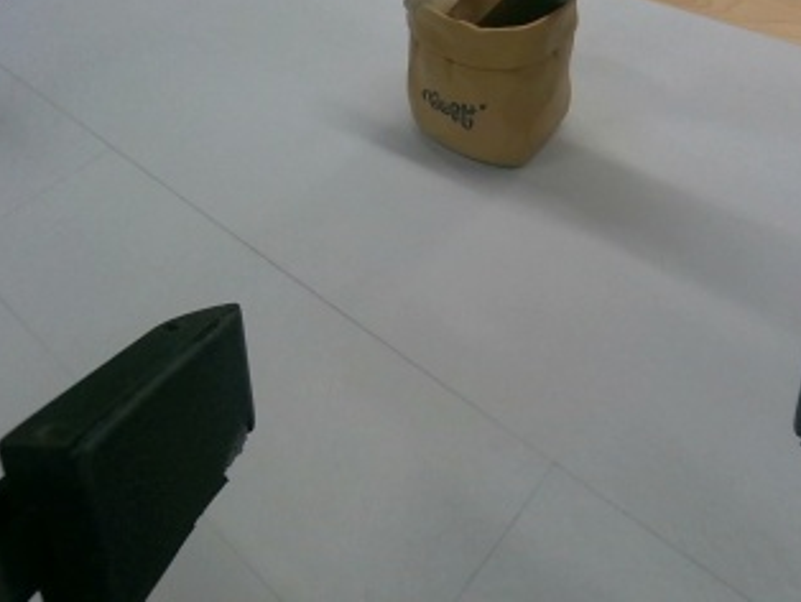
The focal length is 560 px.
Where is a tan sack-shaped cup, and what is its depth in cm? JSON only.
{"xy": [488, 72], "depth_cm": 24.1}
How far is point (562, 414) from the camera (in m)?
0.212
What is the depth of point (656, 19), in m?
0.358
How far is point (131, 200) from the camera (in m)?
0.295
